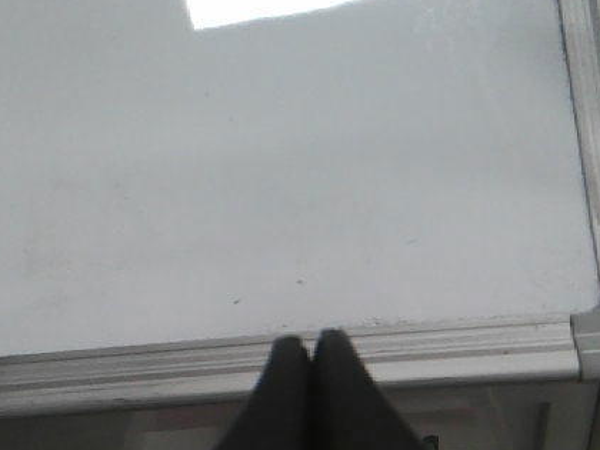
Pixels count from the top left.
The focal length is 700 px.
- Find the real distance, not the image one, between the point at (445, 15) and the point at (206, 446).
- ~8.8 inches
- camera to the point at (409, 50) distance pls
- ~9.5 inches
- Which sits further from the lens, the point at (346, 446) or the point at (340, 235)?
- the point at (340, 235)
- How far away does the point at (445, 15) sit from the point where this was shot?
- ~9.5 inches
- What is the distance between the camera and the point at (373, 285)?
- ~9.1 inches
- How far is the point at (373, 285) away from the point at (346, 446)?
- ~6.0 inches
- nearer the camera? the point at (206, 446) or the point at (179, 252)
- the point at (179, 252)
